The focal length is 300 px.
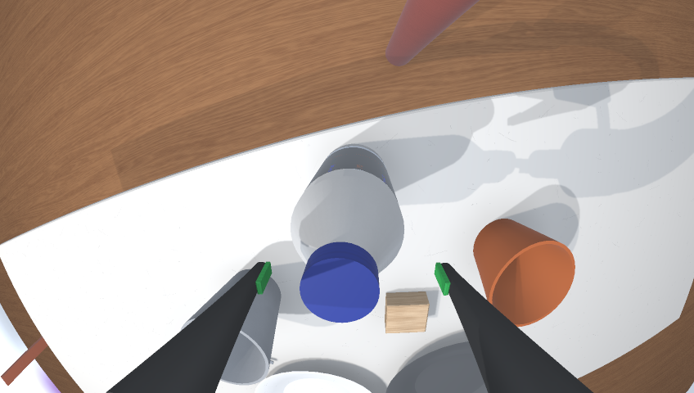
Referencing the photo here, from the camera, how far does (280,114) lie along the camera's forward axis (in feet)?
3.365

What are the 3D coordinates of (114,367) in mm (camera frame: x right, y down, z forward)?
(-478, 351, 424)

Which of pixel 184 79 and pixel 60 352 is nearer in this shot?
pixel 60 352

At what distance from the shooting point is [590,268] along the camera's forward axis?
11.88 inches

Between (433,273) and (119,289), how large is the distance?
0.441 metres

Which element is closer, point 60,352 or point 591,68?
point 60,352

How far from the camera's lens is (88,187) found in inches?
45.68

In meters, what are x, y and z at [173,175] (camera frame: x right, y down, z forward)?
(-0.189, -0.023, 0.294)

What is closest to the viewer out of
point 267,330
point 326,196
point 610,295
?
point 326,196

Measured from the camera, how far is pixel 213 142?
1.067m

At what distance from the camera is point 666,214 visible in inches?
10.71

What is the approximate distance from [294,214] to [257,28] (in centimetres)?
102.9

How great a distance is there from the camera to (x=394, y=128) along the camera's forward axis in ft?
0.879

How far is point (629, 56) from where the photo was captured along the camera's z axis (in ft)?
2.748

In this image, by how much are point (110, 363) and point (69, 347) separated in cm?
16.6

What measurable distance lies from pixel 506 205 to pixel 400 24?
0.449 meters

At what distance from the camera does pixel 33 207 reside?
1.236m

